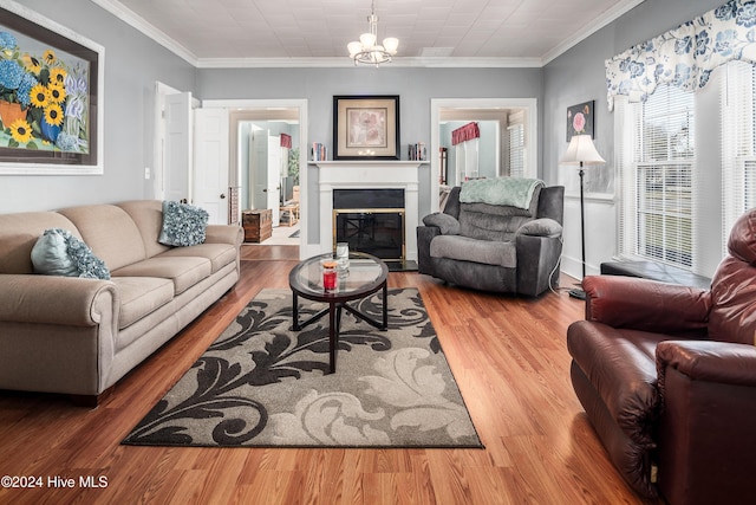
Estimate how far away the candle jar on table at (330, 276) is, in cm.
272.5
